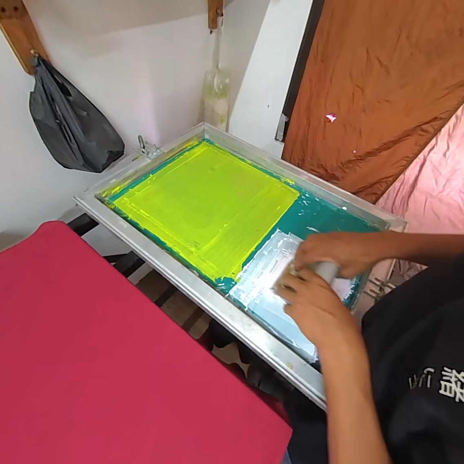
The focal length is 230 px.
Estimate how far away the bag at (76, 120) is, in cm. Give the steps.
Edge pixels: (33, 59), (124, 150)
Real size ≈ 30.0 cm
Size in the image = √((124 − 33)² + (150 − 59)²) = 129 px
Distance = focal length × real size / size in the image = 230 × 30.0 / 129 = 53.5 cm
